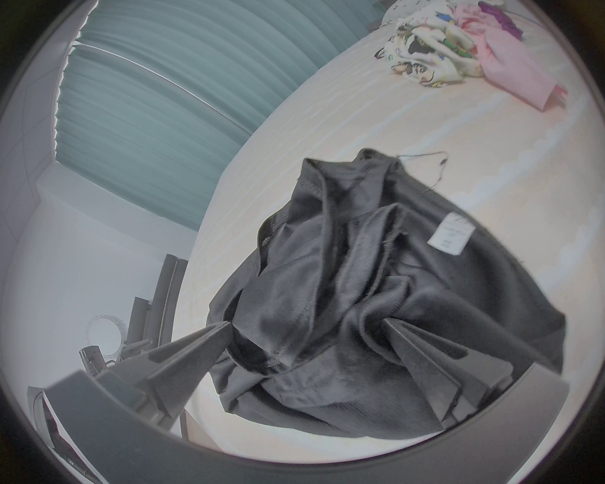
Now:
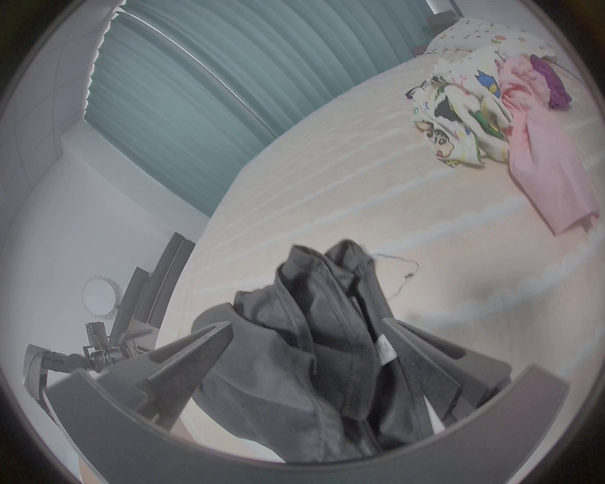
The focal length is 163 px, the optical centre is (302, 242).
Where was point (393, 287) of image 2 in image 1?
[432, 176]
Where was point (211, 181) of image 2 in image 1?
[194, 193]
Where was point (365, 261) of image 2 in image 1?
[393, 164]
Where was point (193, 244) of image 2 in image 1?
[186, 261]
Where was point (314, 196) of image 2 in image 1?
[312, 149]
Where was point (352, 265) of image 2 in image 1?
[383, 170]
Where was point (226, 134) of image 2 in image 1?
[201, 142]
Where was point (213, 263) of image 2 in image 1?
[213, 257]
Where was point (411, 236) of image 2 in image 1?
[427, 136]
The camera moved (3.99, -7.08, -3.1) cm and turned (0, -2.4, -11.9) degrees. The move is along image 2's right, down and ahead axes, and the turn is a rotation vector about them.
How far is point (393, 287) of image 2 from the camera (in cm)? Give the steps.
Same point in image 1: (432, 176)
Lens distortion: too large to triangulate
Depth ≈ 13.3 cm
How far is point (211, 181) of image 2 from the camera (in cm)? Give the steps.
Same point in image 1: (194, 193)
Lens distortion: too large to triangulate
Depth ≈ 175.3 cm
